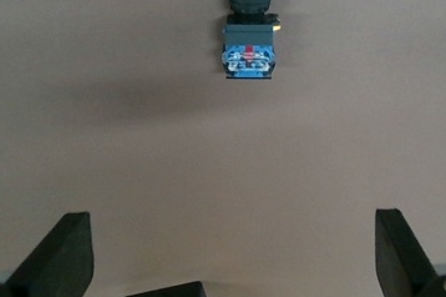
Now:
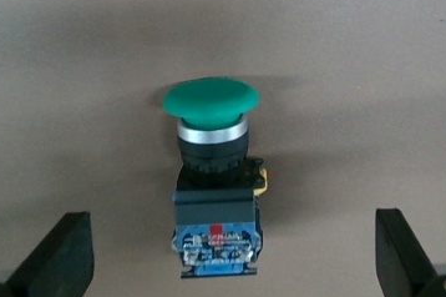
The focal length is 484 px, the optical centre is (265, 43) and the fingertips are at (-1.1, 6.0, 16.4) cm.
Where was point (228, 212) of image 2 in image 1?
[256, 39]
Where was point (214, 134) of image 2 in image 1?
out of view
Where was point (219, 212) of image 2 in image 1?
[251, 38]
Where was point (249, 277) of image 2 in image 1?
[267, 81]
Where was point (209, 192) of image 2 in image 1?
[246, 26]
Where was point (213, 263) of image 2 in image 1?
[246, 70]
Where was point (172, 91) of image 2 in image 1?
out of view
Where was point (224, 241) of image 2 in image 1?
[253, 56]
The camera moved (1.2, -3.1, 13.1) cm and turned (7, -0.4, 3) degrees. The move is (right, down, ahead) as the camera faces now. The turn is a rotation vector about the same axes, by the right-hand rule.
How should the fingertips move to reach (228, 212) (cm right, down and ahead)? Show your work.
Match in image 1: (256, 39)
Lens distortion: small
Without the rotation = (256, 39) rotated by (-7, 0.4, -3) degrees = (261, 99)
Parallax in y = 99 − 212 = -113 px
Pixels from centre = 99 − 43 = 56 px
Depth = (focal length × move down − pixels from centre × move ahead) / parallax = (484 × (-3.1) − 56 × 13.1) / (-113) = (-1500.4 − 733.6) / (-113) = -2234 / (-113) = 19.8 cm
Right of the camera = (x − centre x) × depth / focal length = (228 − 265) × 19.8 / 484 = -1.5 cm
Down from the camera = (y − centre y) × depth / focal length = (212 − 43) × 19.8 / 484 = 6.9 cm
Offset = (right, down, depth) − fingertips = (-1.5, 6.9, 19.8) − (-1.1, 6.0, 16.4) = (-0.4, 0.9, 3.4) cm
Would the fingertips close on that exact spot? no
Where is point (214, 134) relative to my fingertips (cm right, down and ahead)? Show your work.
Match in image 1: out of view, so can't triangulate
Depth by eye ≈ 18.8 cm
Right of the camera = (x − centre x) × depth / focal length = (214 − 265) × 18.8 / 484 = -2.0 cm
Down from the camera = (y − centre y) × depth / focal length = (134 − 43) × 18.8 / 484 = 3.5 cm
Offset = (right, down, depth) − fingertips = (-2.0, 3.5, 18.8) − (-1.1, 6.0, 16.4) = (-0.9, -2.5, 2.4) cm
Would the fingertips close on that exact spot? no
